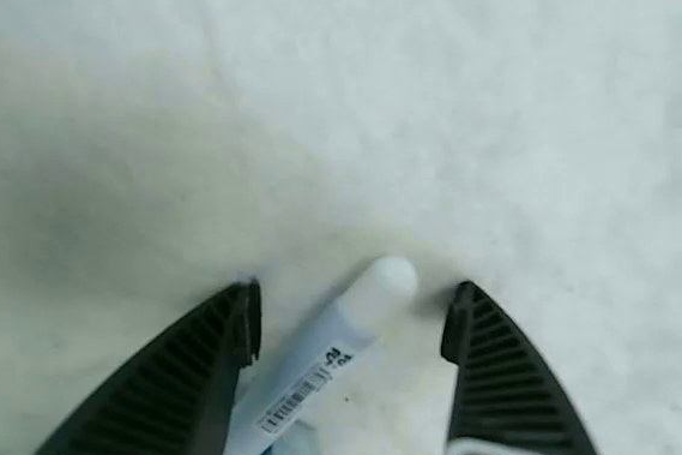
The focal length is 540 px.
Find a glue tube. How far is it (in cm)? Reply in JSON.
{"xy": [329, 345], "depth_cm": 13.0}
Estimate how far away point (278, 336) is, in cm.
13.8
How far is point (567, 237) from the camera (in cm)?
12.2
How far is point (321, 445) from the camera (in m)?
0.157
